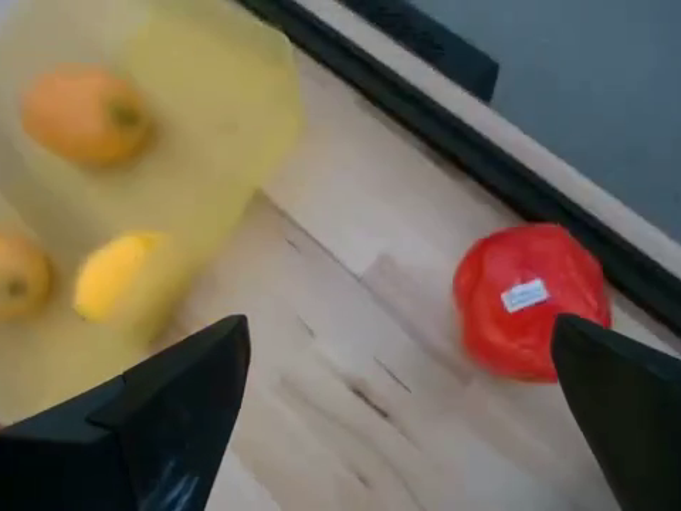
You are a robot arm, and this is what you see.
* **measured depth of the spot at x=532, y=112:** 116.9 cm.
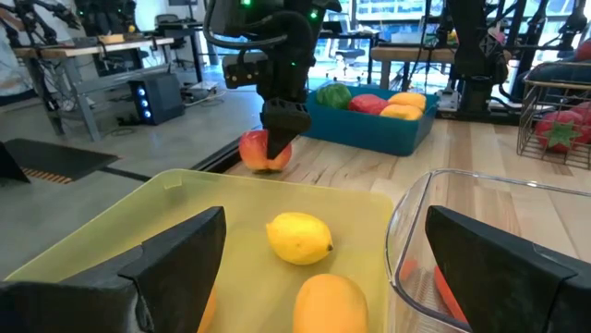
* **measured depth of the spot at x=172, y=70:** 354.6 cm.
